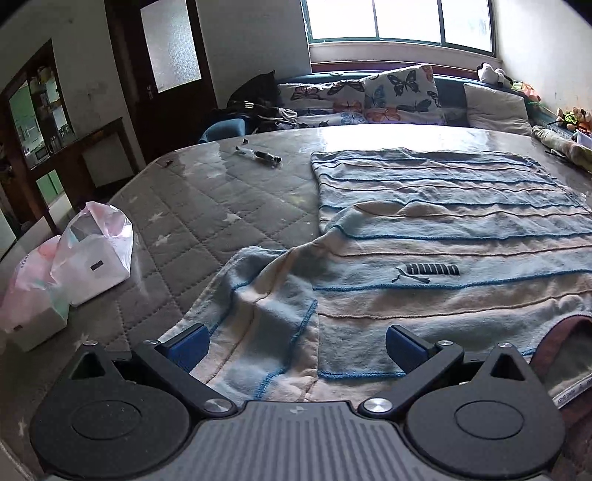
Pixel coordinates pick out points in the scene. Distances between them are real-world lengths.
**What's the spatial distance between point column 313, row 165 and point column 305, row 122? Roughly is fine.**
56 inches.

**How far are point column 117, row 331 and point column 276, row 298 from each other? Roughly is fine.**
6 inches.

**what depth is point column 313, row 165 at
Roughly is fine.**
15 inches.

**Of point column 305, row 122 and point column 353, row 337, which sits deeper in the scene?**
Point column 305, row 122.

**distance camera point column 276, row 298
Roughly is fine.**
7 inches.

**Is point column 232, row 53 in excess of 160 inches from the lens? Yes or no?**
No.

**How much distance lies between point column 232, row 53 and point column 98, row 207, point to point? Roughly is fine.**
81 inches.

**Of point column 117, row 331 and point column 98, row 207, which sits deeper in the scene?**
Point column 98, row 207.

